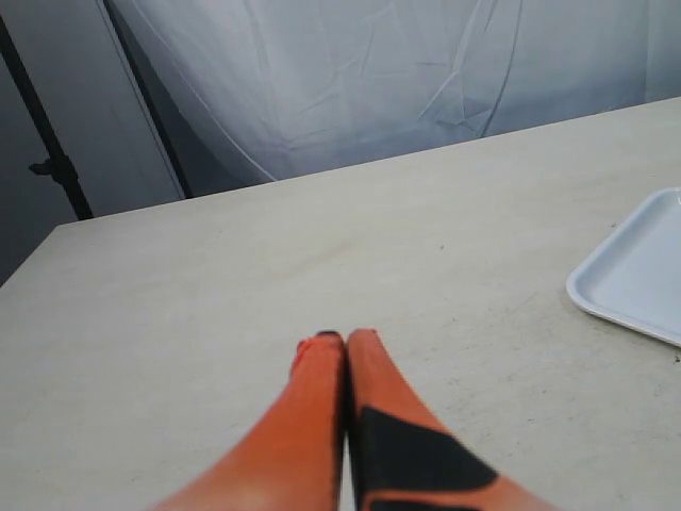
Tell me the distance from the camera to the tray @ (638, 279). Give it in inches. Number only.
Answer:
16.1
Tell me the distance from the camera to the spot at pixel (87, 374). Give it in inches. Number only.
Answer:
17.7
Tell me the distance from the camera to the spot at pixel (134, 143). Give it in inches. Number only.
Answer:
34.8
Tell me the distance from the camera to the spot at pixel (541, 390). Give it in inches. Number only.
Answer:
13.5
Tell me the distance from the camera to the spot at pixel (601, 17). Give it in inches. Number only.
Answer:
28.2
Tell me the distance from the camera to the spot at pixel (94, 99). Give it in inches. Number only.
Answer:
33.7
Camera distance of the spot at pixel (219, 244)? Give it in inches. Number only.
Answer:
23.8
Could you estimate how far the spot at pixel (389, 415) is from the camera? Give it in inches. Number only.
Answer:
3.2
